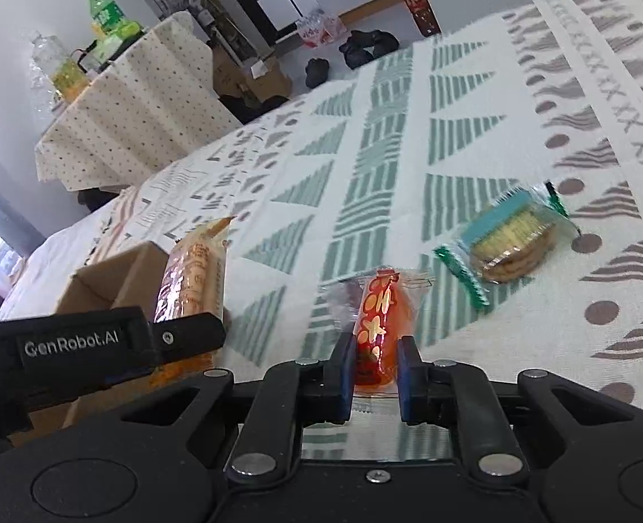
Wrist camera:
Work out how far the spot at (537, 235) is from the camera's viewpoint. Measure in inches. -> 7.9 inches
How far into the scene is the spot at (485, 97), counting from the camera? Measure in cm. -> 33.1 centimetres
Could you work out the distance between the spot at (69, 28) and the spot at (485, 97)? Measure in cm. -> 192.4 centimetres
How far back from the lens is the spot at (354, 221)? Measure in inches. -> 13.0 inches
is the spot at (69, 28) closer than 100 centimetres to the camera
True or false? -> false
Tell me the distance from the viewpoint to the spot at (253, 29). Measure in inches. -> 119.6 inches
